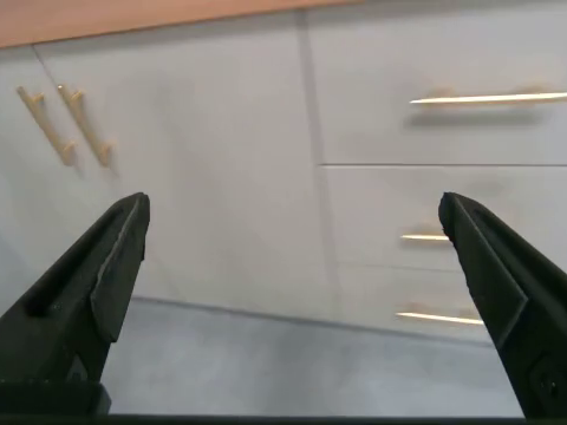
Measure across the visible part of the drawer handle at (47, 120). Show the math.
Actual size: about 12.5 cm
Opposite edges: (32, 96), (72, 160)
Apparent size = sqrt((72 - 32)^2 + (160 - 96)^2) = 75 px
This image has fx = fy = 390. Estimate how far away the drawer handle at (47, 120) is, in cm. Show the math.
Distance from the camera = focal length * actual size / apparent size = 390 * 12.5 / 75 = 65.0 cm
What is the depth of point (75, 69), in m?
0.567
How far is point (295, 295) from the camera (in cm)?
82.5
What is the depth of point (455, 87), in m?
0.453
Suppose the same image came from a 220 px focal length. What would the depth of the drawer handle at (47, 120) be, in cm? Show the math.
Distance from the camera = focal length * actual size / apparent size = 220 * 12.5 / 75 = 36.7 cm
